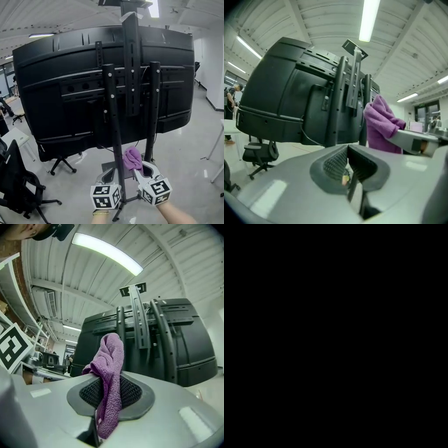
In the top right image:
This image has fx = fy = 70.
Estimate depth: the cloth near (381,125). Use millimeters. Depth: 102 millimeters.
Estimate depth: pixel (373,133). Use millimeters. Depth: 121 millimeters.
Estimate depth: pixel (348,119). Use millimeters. Depth: 410 millimeters.
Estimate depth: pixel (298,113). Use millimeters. Depth: 305 millimeters.
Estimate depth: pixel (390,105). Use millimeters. Depth: 2923 millimeters.
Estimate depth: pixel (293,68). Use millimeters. Depth: 303 millimeters.
